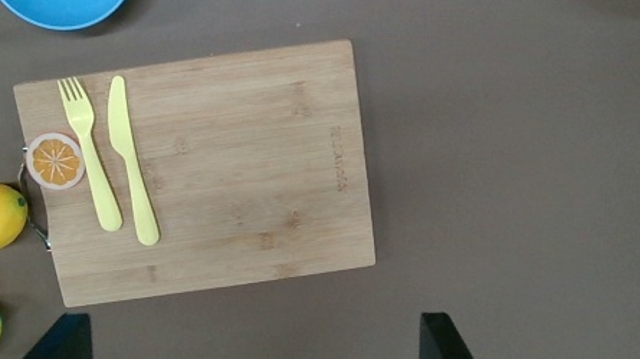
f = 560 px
Before I do anything, I need to know how wide the cutting board located at [210, 168] is.
325 mm
